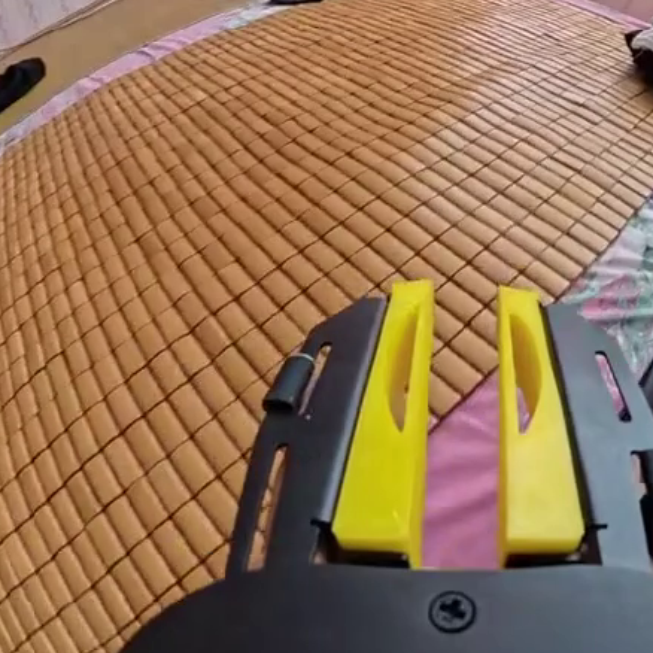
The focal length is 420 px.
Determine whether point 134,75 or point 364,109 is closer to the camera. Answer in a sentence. Point 364,109 is the nearer one.
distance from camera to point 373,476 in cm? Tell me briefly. Roughly 7.4 cm.
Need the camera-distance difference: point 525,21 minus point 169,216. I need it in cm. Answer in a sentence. That's about 17.6 cm.
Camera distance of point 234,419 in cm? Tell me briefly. 33.1 cm.
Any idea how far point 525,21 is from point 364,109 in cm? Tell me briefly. Around 50.0 cm, point to point.
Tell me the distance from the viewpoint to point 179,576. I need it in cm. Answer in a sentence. It's roughly 27.8 cm from the lens.
